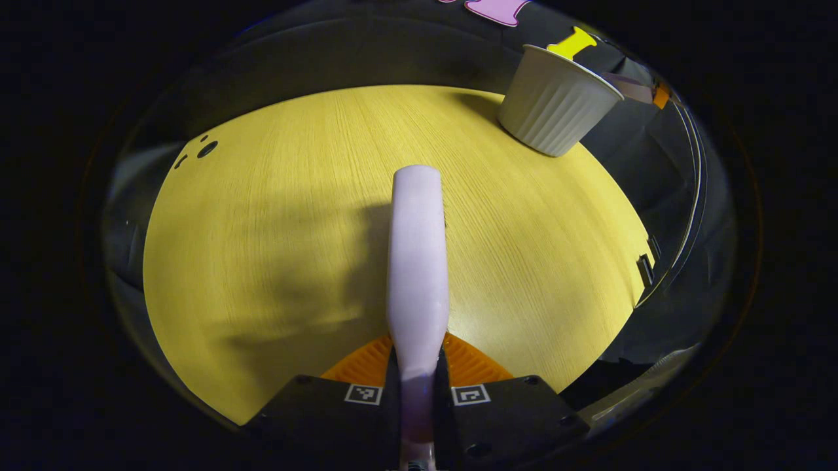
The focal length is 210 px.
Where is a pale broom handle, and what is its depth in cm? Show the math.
Pixel: (416, 261)
Edge pixels: (387, 317), (448, 317)
Span in pixels = 448 − 387 = 61 px
True span ≈ 3.0 cm
Distance from the camera = focal length × true span ÷ span in pixels = 210 × 3.0 ÷ 61 = 10.3 cm
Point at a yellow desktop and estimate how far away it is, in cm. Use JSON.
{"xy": [274, 228], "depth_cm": 16.9}
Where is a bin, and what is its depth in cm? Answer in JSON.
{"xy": [553, 105], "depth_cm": 19.9}
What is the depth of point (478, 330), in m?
0.163
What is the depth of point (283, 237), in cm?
16.8
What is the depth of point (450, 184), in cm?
22.2
